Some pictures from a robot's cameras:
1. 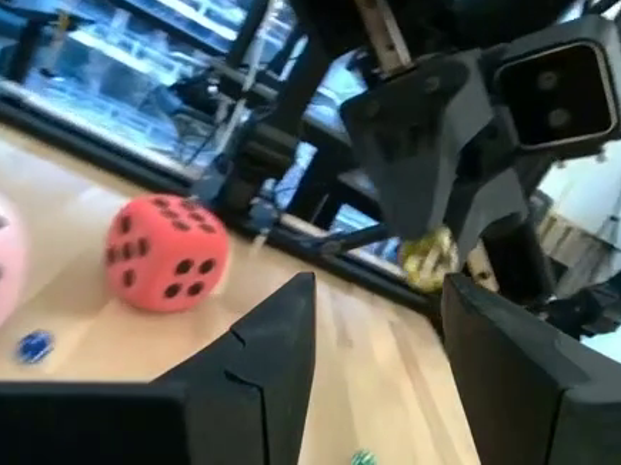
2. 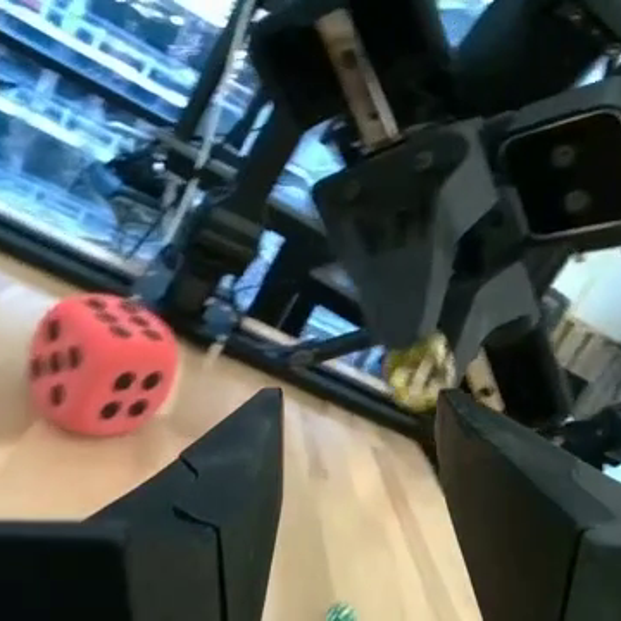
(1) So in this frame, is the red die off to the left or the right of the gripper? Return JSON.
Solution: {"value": "left"}
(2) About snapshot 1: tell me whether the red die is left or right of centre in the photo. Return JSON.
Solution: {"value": "left"}
